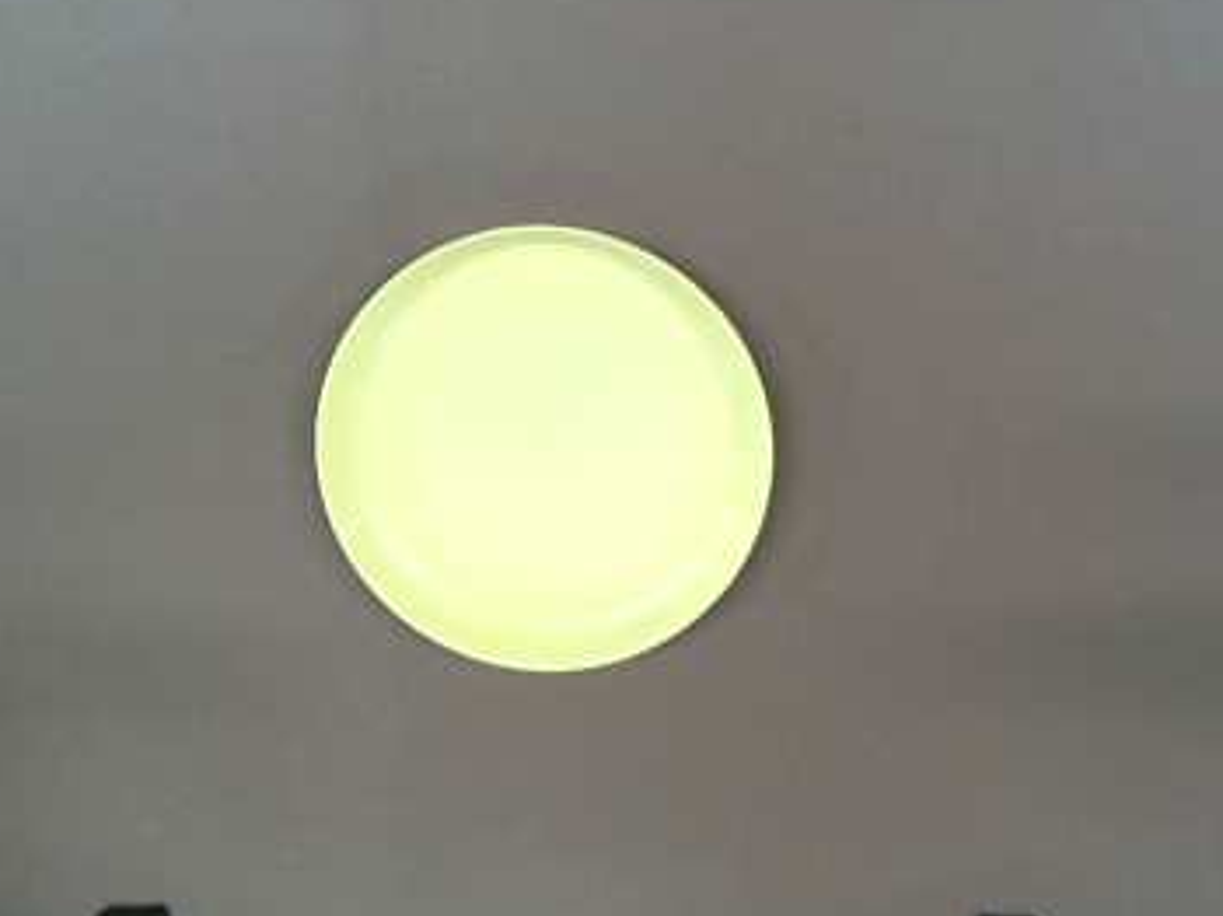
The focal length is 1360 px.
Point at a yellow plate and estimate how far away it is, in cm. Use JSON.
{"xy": [543, 445], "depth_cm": 56.2}
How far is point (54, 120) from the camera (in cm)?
54.0
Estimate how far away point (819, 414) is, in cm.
55.9
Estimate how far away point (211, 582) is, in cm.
58.4
